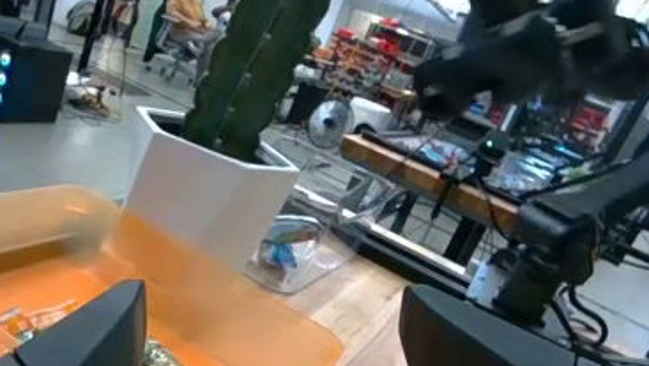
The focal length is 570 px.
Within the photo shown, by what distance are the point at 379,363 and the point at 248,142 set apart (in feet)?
0.774

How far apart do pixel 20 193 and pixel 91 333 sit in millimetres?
376

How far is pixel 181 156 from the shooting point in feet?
1.375

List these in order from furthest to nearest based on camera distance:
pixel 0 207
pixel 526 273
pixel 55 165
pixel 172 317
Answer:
pixel 55 165, pixel 526 273, pixel 172 317, pixel 0 207

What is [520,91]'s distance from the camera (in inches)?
21.00

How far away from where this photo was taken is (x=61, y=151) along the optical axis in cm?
300.4

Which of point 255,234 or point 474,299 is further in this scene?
point 474,299

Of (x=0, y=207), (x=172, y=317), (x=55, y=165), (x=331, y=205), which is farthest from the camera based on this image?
(x=55, y=165)

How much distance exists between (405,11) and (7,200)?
4.665 meters

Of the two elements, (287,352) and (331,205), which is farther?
(331,205)

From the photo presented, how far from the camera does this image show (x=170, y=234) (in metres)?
0.437

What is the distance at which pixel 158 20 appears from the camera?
4.623 metres

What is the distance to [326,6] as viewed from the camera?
432 mm

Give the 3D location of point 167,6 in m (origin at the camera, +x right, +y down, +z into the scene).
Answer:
(-1.288, -1.442, 4.597)

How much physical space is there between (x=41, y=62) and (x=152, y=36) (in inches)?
60.65

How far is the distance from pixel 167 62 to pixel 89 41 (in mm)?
768

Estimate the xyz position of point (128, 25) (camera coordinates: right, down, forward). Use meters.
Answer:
(-1.516, -1.218, 4.302)

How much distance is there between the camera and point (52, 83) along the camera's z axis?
3.312 m

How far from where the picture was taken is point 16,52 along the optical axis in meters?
3.051

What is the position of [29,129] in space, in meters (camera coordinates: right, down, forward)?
(-1.720, -0.316, 3.137)

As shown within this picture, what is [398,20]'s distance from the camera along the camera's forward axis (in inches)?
187.70

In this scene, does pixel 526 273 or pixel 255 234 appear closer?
pixel 255 234

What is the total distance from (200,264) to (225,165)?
0.078 m
